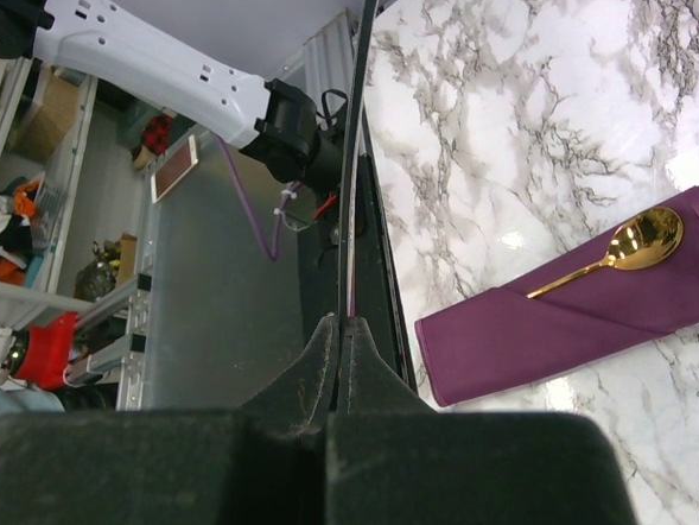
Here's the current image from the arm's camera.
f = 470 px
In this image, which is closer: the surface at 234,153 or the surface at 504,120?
surface at 504,120
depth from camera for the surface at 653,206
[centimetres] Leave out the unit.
33.5
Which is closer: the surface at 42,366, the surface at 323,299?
surface at 323,299
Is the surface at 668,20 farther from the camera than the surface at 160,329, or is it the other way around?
surface at 160,329
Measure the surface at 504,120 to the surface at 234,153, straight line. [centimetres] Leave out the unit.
49.6
